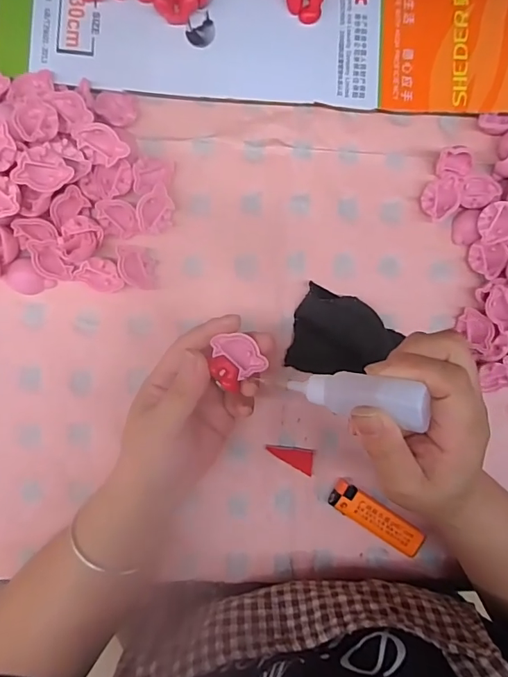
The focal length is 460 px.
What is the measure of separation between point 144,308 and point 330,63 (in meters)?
0.238

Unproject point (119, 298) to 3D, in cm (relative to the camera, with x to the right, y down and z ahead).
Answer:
(-10.3, -3.1, 35.2)

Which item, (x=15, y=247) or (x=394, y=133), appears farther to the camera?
(x=394, y=133)

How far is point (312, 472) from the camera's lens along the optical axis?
14.49 inches

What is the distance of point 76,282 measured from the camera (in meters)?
0.350

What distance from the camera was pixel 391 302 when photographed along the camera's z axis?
0.371 m

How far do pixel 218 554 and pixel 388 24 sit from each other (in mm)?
432

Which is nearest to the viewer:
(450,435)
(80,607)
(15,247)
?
(450,435)

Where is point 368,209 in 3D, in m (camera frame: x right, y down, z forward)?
(0.092, -0.104, 0.369)

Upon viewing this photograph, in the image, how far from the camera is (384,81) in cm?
35.5

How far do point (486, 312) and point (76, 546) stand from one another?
0.342 metres

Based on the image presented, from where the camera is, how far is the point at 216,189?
0.359m

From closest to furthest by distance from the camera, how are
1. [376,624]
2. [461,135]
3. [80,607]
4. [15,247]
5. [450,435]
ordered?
[450,435] → [376,624] → [80,607] → [15,247] → [461,135]

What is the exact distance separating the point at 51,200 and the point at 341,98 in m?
0.231

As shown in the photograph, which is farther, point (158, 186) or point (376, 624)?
point (158, 186)

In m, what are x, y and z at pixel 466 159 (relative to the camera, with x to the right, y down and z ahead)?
(0.167, -0.141, 0.359)

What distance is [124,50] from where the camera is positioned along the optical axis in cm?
34.3

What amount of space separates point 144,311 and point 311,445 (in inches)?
6.70

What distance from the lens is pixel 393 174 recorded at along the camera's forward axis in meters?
0.370

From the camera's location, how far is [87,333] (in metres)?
0.353

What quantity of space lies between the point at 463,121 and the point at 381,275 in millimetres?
141

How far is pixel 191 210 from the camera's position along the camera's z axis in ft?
1.166

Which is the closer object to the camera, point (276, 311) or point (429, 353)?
point (429, 353)
